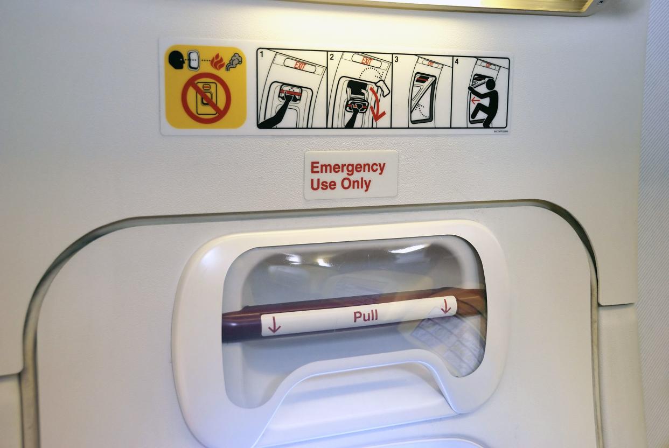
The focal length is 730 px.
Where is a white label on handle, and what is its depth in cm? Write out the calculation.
Pixel: (358, 315)
Edges: (262, 325), (457, 305)
Apparent span = sqrt((457 - 262)**2 + (325 - 305)**2) = 196 px
True span ~ 18.2 cm
Distance from the camera = focal length * true span / apparent span = 730 * 18.2 / 196 = 67.8 cm
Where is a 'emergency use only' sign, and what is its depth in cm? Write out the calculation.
Pixel: (350, 174)
Edges: (304, 176), (397, 173)
Apparent span = sqrt((397 - 304)**2 + (176 - 173)**2) = 93 px
True span ~ 8.4 cm
Distance from the camera = focal length * true span / apparent span = 730 * 8.4 / 93 = 65.9 cm
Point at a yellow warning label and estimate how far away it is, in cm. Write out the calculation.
Pixel: (204, 87)
Edges: (181, 44), (228, 128)
Apparent span = sqrt((228 - 181)**2 + (128 - 44)**2) = 96 px
True span ~ 8.1 cm
Distance from the camera = focal length * true span / apparent span = 730 * 8.1 / 96 = 61.6 cm
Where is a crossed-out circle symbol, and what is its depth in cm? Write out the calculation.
Pixel: (205, 98)
Edges: (189, 79), (221, 118)
Apparent span = sqrt((221 - 189)**2 + (118 - 79)**2) = 50 px
True span ~ 4.3 cm
Distance from the camera = focal length * true span / apparent span = 730 * 4.3 / 50 = 62.8 cm
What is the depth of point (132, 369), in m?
0.620
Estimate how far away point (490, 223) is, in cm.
71.3
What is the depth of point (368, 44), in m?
0.649
